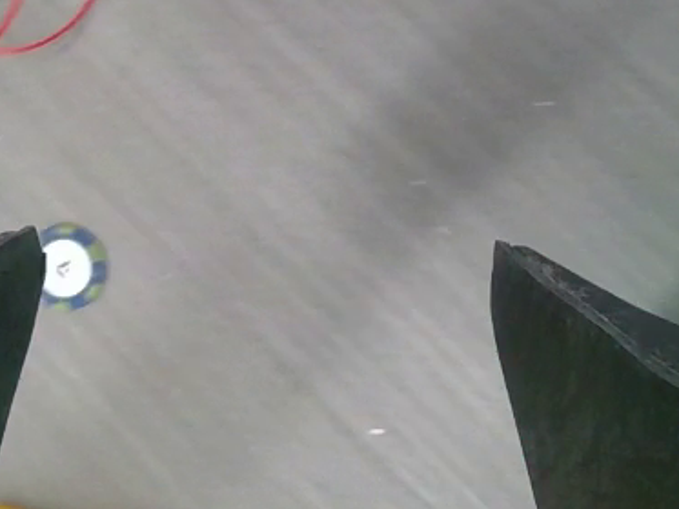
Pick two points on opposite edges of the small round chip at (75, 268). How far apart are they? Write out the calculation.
Physical size ≈ 3.9 cm
Edge pixels: (72, 223), (78, 307)
Size in pixels = sqrt((78 - 72)^2 + (307 - 223)^2) = 84 px
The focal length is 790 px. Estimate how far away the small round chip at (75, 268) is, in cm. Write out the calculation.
Depth = focal length * physical size / size in pixels = 790 * 3.9 / 84 = 36.7 cm
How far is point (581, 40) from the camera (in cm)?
30.2
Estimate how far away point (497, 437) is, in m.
0.321
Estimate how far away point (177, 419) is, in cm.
36.0
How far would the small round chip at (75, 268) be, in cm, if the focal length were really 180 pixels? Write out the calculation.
Depth = focal length * physical size / size in pixels = 180 * 3.9 / 84 = 8.4 cm
